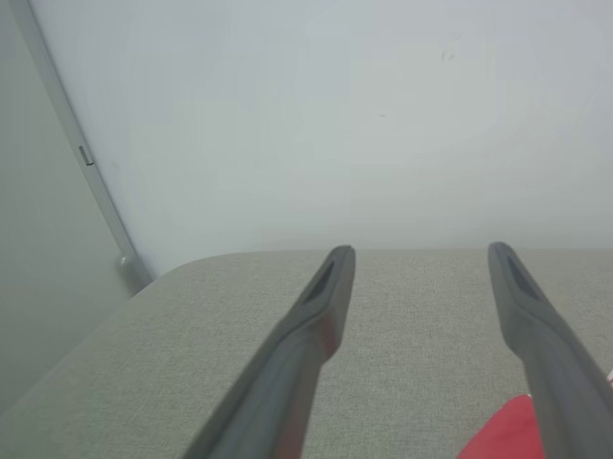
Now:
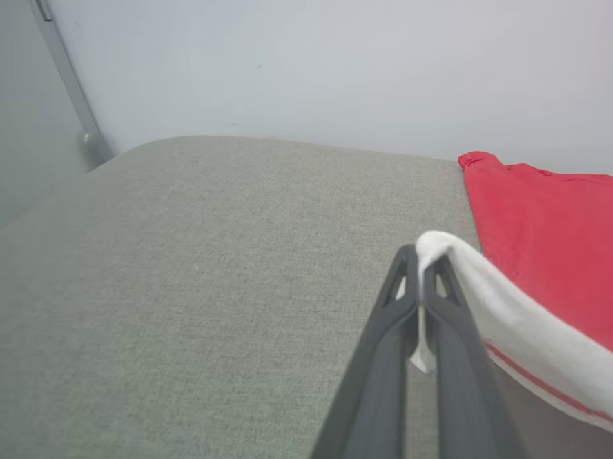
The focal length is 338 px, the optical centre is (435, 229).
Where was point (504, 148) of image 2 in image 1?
[512, 224]
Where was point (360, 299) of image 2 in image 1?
[368, 439]
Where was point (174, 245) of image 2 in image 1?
[191, 390]
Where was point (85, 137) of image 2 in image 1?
[122, 260]
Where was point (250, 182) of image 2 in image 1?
[264, 307]
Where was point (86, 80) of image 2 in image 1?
[123, 210]
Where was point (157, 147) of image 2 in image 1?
[182, 275]
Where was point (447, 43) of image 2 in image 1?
[442, 140]
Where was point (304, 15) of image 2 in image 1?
[311, 134]
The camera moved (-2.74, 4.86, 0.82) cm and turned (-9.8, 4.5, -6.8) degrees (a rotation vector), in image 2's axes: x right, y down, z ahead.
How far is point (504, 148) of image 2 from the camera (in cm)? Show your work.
Match in image 1: (512, 224)
Lens distortion: small
Without the rotation = (512, 224) rotated by (9.8, -4.5, 6.8) degrees = (489, 174)
Disparity in y = 174 - 148 = 26 px
Pixels from centre = 174 - 229 = -55 px
Depth = (focal length * move down - pixels from centre * move ahead) / disparity = (338 * 4.86 - (-55) * 0.82) / 26 = (1642.68 - (-45.1)) / 26 = 1687.78 / 26 = 64.9 cm
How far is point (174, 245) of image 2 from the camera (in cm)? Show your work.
Match in image 1: (191, 390)
Lens distortion: too large to triangulate
Depth ≈ 26.2 cm
